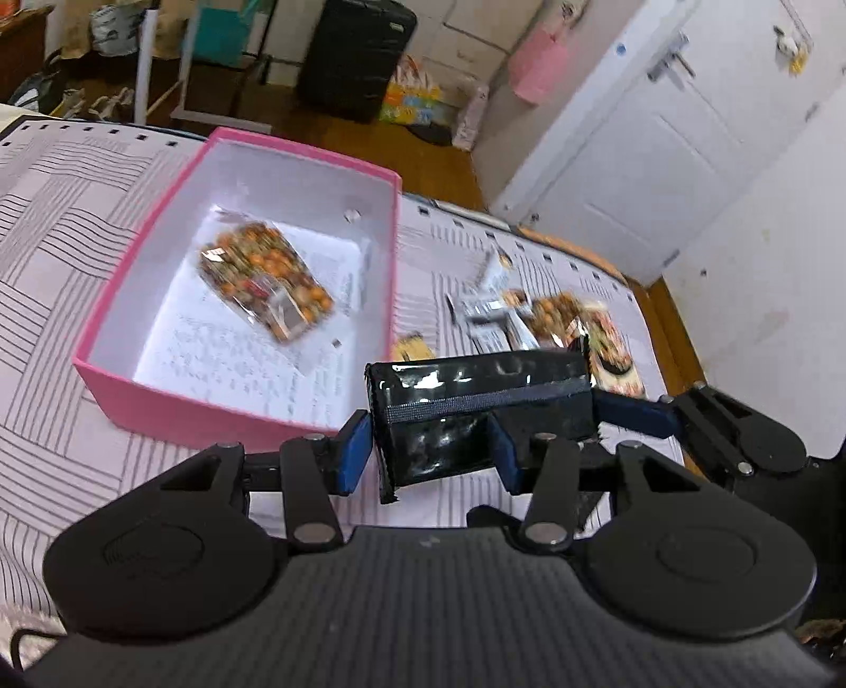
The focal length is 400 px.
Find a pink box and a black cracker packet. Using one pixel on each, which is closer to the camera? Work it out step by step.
Pink box: at (168, 361), depth ≈ 29.3 cm
Black cracker packet: at (430, 409), depth ≈ 15.3 cm
Comparison: 15.3 < 29.3
Closer: black cracker packet
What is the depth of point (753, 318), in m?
1.247
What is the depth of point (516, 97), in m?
1.406
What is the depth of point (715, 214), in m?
1.424
